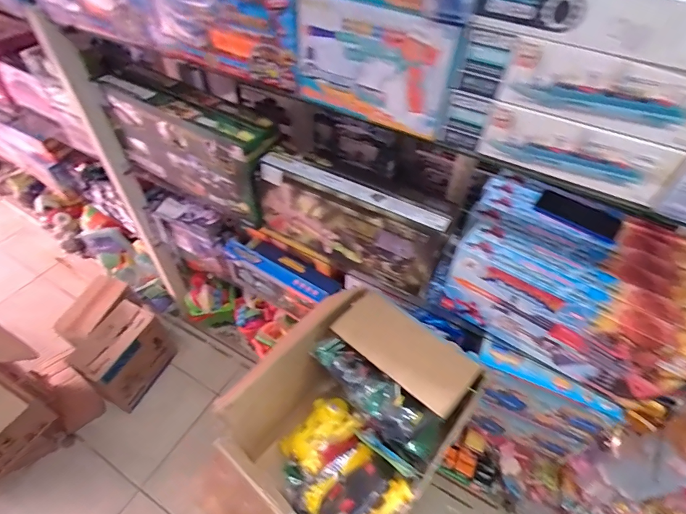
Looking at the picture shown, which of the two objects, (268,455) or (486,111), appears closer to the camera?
(486,111)

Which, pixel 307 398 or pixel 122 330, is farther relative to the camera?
pixel 122 330

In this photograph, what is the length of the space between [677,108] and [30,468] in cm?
196.4

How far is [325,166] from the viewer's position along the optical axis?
2.912 feet

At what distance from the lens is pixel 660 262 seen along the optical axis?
0.698 m

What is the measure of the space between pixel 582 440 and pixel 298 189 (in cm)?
80.6

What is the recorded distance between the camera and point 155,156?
1032mm

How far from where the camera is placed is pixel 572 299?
0.663 m

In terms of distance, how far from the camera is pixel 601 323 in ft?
2.153

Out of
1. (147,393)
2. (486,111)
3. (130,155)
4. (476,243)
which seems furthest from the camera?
(147,393)

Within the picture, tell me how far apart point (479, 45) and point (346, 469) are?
2.308ft

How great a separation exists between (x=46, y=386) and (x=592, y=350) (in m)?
1.686

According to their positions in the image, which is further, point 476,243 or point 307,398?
point 307,398

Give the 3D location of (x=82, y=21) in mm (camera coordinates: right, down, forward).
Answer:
(-541, -488, 816)

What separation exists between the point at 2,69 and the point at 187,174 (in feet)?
2.725

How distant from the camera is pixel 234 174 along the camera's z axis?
92.2 cm

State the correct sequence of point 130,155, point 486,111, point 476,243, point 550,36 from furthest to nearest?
point 130,155 → point 476,243 → point 486,111 → point 550,36

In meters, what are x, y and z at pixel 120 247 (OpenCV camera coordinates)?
(-0.934, -0.040, 1.651)

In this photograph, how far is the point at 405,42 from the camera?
52.4cm

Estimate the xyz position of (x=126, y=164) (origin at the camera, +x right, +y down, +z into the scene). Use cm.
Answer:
(-62.3, -26.6, 113.2)

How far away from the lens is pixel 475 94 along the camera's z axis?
1.753 feet

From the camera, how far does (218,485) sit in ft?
2.174

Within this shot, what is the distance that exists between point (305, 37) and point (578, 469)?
1316 millimetres
